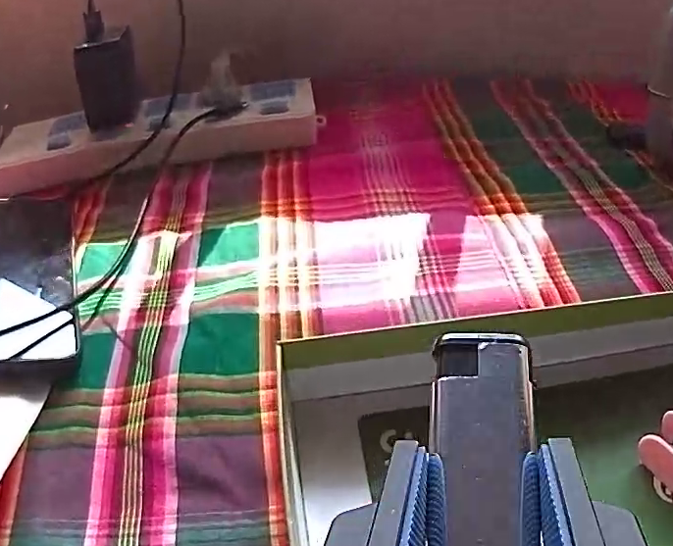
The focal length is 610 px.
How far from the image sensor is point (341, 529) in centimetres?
9.2

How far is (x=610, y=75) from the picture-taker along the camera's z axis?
0.529 m

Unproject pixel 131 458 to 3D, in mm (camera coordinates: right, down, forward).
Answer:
(-88, 74, 234)

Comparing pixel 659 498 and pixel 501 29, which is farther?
pixel 501 29

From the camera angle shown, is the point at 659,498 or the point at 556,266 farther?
the point at 556,266

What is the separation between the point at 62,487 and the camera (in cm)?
22.5

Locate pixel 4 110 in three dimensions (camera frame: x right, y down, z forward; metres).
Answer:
(-0.342, -0.161, 0.529)

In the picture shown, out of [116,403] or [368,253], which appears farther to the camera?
[368,253]

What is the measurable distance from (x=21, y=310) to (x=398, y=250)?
0.672ft

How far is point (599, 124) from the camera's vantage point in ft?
1.499

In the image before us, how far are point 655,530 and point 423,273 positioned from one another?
0.173m

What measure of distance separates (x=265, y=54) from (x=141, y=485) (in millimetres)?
403

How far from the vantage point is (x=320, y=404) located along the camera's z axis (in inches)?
9.71

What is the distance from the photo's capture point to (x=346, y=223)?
0.351 m

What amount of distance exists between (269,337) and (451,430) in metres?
0.173

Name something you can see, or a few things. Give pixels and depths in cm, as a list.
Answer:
- lighter (484,501): 10.8 cm

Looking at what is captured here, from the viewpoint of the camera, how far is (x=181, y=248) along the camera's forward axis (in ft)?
1.126

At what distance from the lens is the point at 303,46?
516 mm
